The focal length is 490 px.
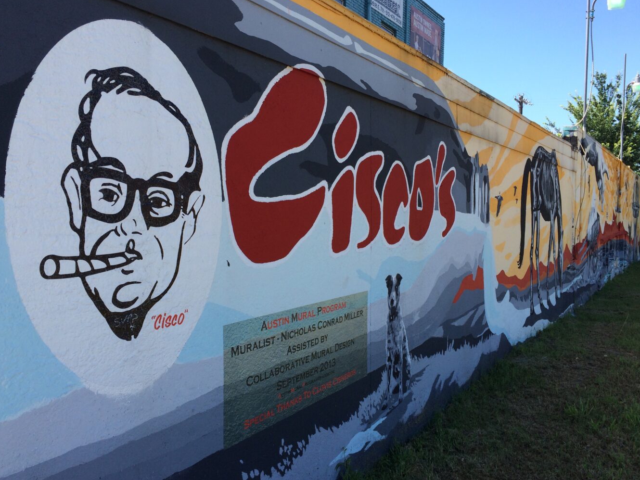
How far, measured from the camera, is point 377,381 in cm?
375

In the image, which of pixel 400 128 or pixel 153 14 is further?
pixel 400 128

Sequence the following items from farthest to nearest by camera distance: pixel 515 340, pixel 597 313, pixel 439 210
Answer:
pixel 597 313
pixel 515 340
pixel 439 210

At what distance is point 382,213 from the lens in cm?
372

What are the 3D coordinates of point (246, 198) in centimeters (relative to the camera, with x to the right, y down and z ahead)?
(-38, -21, 253)

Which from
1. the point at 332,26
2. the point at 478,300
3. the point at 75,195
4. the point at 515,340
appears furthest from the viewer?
the point at 515,340

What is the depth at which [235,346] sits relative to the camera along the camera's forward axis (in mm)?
2494

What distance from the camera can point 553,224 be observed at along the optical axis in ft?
28.3

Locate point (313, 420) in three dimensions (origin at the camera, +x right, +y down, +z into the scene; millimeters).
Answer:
(-42, 1137, 3071)

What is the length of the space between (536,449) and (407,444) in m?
1.06

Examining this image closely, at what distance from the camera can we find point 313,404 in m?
3.07

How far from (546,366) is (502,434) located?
2.31 metres

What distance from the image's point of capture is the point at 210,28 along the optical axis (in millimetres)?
2305

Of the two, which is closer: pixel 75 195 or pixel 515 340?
pixel 75 195

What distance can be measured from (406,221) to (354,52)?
142 centimetres

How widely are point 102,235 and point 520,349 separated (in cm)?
631

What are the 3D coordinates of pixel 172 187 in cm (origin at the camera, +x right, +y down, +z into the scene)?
(-65, -23, 216)

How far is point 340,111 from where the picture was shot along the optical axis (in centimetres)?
326

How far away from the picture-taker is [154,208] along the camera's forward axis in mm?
2084

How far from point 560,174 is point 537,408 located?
545 centimetres

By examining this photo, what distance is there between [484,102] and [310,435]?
14.0 ft

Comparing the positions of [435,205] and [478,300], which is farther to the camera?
[478,300]

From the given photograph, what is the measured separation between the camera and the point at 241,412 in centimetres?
255
